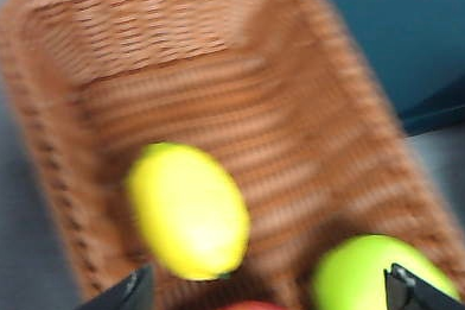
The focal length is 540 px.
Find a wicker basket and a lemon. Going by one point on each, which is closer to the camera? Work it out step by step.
Wicker basket: at (227, 55), depth ≈ 37.6 cm
Lemon: at (186, 202), depth ≈ 26.9 cm
Compare the depths: 26.9 < 37.6
Closer to the camera: lemon
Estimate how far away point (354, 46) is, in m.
0.409
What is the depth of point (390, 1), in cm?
43.6
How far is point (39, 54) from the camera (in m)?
0.299
